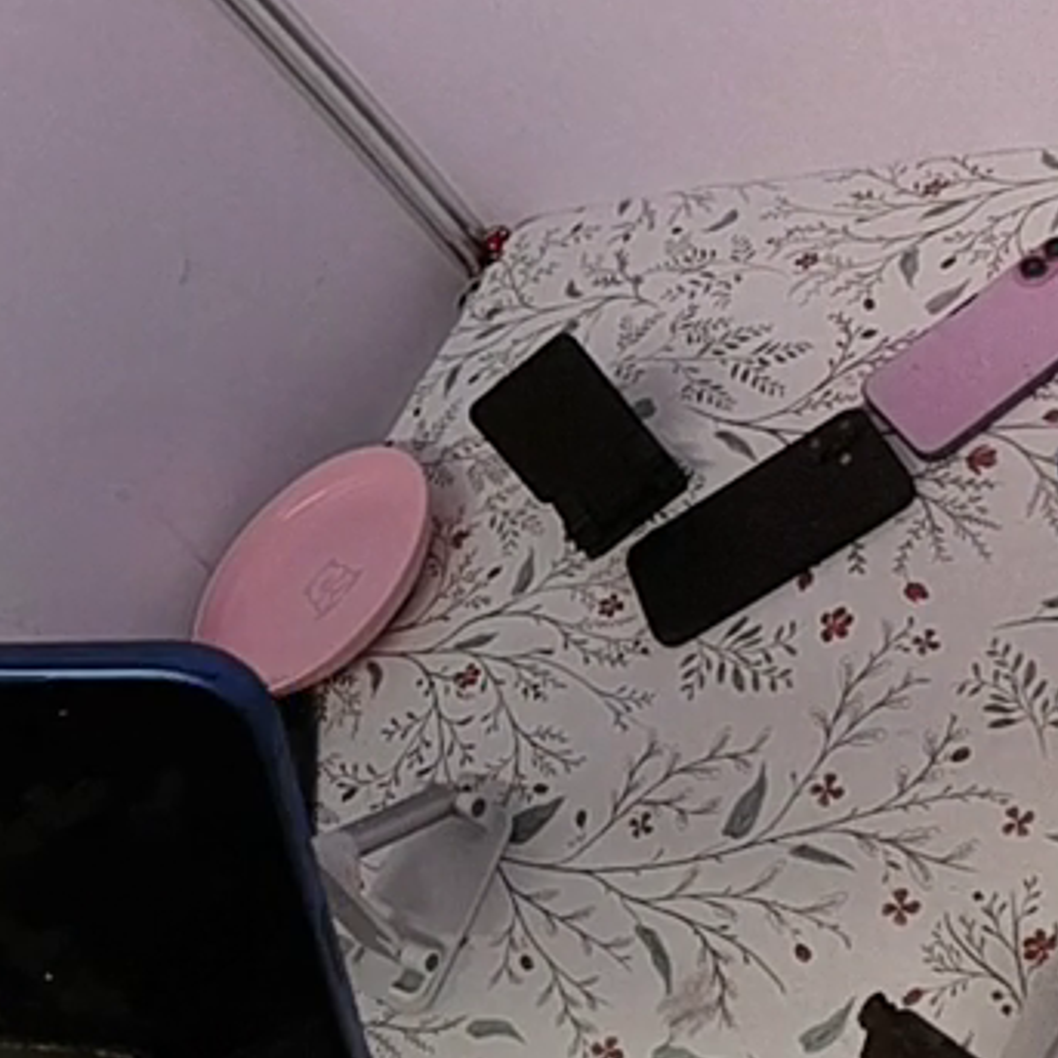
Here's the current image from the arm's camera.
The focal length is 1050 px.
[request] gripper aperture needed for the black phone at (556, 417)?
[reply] 6.6 cm
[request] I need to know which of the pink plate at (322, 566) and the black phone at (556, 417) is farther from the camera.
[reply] the pink plate
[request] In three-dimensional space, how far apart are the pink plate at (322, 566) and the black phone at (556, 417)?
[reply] 23.8 cm
